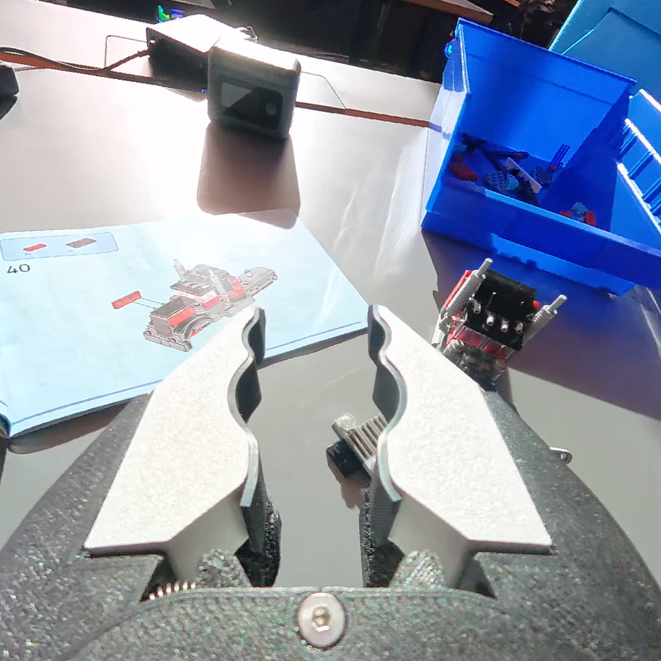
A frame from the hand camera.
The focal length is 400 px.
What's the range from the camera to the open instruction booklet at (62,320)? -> 19.3 cm or so.
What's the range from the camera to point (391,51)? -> 250.6 cm or so.
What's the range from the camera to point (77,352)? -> 18.4 cm or so.
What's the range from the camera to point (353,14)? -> 214.7 cm or so.
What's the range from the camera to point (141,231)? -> 25.2 cm or so.
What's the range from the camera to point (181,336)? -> 20.7 cm or so.
